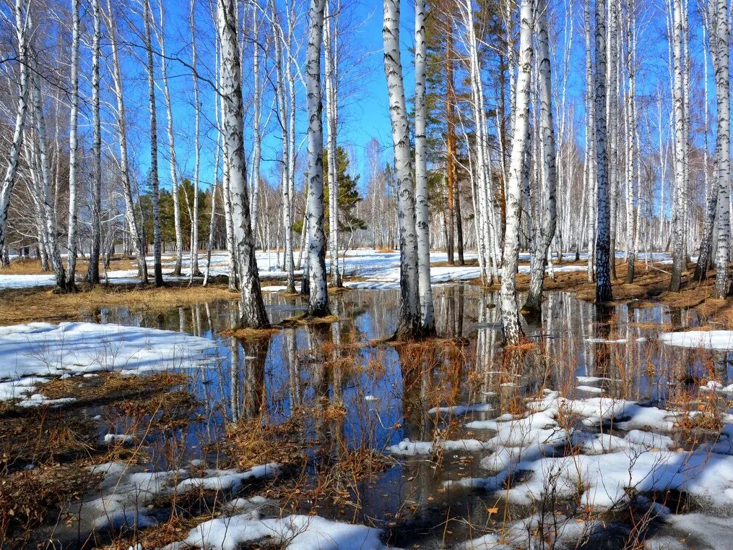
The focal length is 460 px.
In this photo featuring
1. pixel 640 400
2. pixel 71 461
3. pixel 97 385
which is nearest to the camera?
pixel 71 461

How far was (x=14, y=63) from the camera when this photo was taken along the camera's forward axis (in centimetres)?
1495

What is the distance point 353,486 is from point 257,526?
72 centimetres

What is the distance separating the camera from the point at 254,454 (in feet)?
12.1

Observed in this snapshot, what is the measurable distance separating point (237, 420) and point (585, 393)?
3.77 metres

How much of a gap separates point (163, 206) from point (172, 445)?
2180 inches

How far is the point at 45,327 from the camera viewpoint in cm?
964

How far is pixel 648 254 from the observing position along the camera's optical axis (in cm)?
3425

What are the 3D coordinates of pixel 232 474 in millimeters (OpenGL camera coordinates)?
(-984, -1464, -3397)

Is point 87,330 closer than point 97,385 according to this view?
No

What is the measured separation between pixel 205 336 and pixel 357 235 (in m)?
59.3

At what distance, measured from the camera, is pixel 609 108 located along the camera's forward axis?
18.6 m

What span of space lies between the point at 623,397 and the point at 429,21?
2281 centimetres

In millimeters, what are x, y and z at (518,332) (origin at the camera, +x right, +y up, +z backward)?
(2599, -983, -7750)

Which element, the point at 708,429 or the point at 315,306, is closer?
the point at 708,429

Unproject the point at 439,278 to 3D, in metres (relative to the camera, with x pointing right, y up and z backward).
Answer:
(3.94, -0.19, -24.63)

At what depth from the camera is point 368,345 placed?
8.22 meters

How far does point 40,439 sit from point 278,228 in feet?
143

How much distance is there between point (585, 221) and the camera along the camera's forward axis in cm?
4367

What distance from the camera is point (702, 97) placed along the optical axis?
86.8ft

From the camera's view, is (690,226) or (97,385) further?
(690,226)

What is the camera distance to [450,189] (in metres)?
26.2

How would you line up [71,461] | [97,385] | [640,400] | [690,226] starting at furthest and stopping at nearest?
[690,226] > [97,385] > [640,400] > [71,461]
